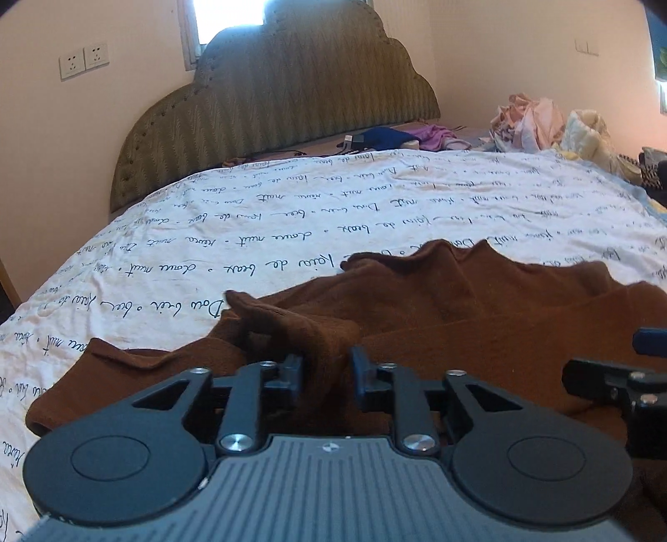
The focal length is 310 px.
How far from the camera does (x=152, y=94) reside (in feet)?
2.484

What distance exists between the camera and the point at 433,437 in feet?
0.202

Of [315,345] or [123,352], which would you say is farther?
[123,352]

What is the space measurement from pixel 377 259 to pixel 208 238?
227 mm

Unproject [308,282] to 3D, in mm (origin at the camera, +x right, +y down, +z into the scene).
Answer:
(-17, 2, 265)

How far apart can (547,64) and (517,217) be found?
1.939 m

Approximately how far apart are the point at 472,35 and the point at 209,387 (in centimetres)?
247.6

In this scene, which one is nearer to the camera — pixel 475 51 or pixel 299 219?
pixel 299 219

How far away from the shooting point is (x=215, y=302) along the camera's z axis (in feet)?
0.870

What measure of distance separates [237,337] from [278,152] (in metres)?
1.044

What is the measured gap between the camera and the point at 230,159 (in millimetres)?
1009

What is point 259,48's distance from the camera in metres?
0.909

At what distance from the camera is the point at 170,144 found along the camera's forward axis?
32.82 inches

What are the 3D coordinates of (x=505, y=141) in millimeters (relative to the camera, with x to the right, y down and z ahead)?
(626, -485, 895)

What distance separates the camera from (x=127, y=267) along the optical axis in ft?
1.034

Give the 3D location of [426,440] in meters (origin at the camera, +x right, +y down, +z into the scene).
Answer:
(0.022, 0.036, 0.061)

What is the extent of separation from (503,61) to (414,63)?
64.1 centimetres

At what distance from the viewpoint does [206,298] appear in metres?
0.271

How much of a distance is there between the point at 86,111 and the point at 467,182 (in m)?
1.036

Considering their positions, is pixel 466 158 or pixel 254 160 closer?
pixel 466 158

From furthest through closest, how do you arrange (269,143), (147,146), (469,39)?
(469,39)
(269,143)
(147,146)

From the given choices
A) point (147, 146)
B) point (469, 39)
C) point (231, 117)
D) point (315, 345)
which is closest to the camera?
point (315, 345)

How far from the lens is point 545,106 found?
763 millimetres
